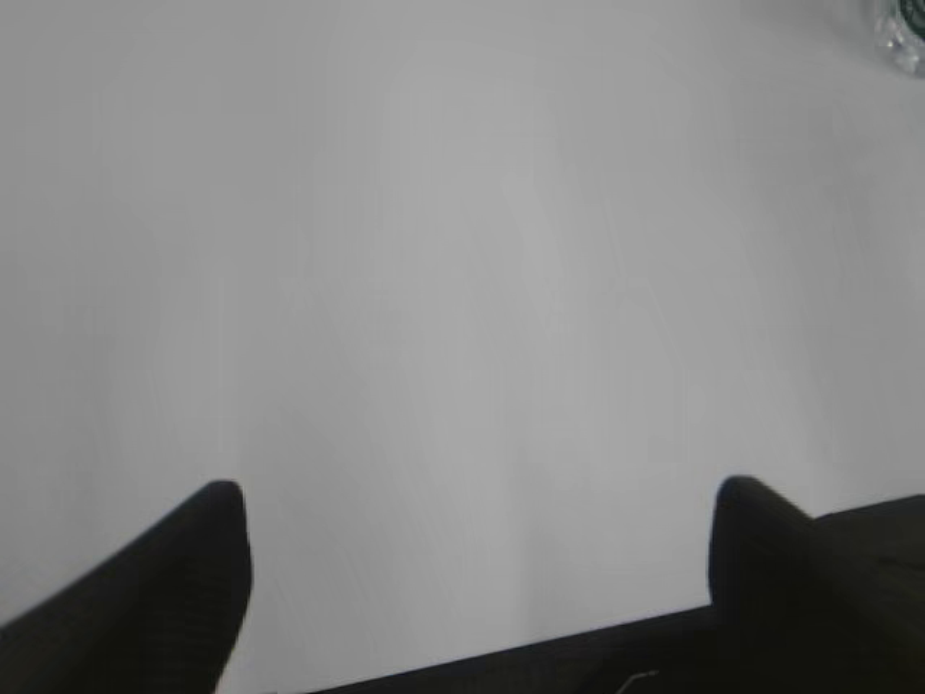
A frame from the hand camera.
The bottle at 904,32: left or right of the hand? right
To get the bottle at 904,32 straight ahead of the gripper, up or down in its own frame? up
